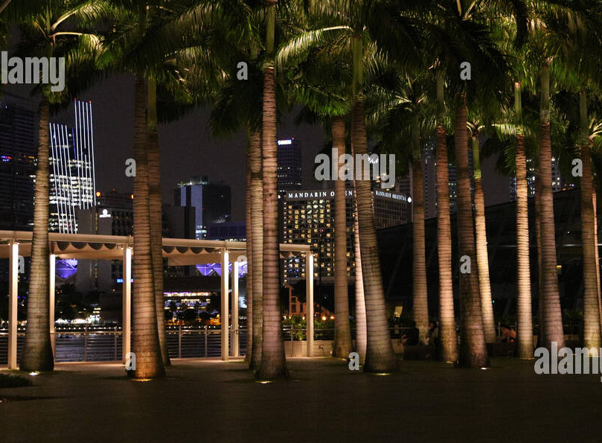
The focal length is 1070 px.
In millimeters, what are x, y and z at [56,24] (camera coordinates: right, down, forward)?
(-6515, -5258, 28873)

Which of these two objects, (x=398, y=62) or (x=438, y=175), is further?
(x=438, y=175)

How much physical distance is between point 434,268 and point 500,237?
6.67 metres

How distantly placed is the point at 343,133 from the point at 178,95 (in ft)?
18.3

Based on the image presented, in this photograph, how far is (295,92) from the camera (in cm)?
3175

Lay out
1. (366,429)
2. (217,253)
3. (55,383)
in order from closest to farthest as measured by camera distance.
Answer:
(366,429), (55,383), (217,253)

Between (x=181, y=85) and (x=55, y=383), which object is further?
(x=181, y=85)

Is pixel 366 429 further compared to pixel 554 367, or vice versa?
pixel 554 367

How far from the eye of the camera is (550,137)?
1368 inches

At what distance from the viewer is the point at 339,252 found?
33784mm

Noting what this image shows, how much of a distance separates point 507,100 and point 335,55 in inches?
227

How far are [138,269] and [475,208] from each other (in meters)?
14.0

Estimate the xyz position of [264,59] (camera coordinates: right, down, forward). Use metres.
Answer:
(-0.91, -4.04, 26.70)

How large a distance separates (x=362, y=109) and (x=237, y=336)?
12898mm

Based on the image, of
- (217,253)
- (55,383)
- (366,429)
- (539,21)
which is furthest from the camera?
(217,253)

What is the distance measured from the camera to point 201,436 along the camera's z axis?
14.0 m

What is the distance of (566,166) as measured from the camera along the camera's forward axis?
136 feet

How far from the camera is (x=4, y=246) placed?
32.3m

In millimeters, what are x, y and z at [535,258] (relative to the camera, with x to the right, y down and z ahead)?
(15252, 2427, 69247)

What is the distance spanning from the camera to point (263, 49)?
28.3 m

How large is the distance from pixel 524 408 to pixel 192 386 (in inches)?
361

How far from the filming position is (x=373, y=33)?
25.9 metres

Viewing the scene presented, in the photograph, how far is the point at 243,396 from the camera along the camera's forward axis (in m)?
21.1
